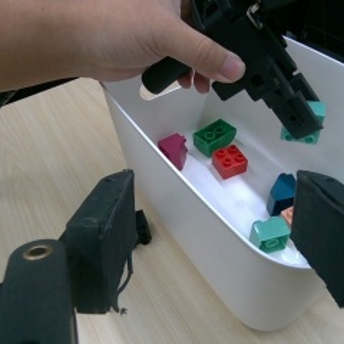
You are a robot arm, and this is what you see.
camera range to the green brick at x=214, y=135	39 centimetres
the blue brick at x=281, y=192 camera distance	32 centimetres
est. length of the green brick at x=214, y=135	5 centimetres
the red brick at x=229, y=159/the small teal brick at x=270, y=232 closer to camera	The small teal brick
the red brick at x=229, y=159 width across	4 centimetres
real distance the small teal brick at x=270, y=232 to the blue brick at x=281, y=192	5 centimetres
